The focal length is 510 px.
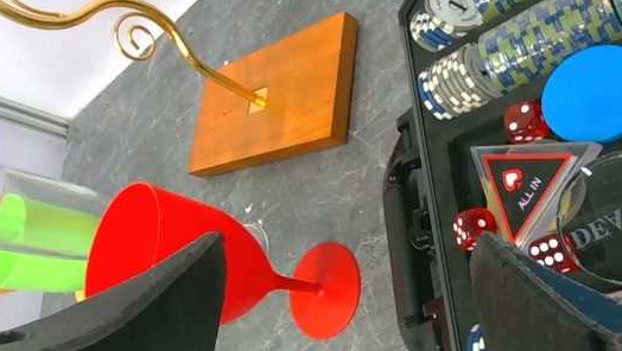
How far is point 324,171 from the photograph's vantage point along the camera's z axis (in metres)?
0.44

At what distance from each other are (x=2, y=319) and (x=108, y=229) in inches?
26.24

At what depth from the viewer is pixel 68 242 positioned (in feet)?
1.25

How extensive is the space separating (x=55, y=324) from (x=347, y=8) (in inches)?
17.32

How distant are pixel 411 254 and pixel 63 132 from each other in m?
0.88

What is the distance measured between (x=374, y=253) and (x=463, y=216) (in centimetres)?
12.4

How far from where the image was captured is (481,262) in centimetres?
13.4

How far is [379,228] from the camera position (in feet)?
1.24

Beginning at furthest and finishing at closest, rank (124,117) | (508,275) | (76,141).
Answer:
(76,141) → (124,117) → (508,275)

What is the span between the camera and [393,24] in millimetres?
431

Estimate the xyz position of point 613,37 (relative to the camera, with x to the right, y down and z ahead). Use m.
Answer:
(0.145, -0.066, 0.234)

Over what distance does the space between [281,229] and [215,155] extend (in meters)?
0.12

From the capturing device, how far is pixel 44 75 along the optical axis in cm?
90.1

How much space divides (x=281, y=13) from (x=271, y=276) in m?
0.33

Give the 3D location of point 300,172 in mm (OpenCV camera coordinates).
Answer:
(-8, -3, 461)

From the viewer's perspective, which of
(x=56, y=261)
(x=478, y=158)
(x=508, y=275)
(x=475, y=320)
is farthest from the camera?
(x=56, y=261)

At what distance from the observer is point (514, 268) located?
0.11 m

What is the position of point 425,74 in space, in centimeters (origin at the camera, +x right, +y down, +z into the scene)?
(6.9, -6.0, 30.2)

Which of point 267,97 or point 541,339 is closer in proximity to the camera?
point 541,339

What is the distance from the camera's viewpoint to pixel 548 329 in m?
0.09

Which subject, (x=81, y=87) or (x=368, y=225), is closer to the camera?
(x=368, y=225)

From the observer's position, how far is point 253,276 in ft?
1.03

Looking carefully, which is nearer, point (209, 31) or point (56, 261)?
point (56, 261)
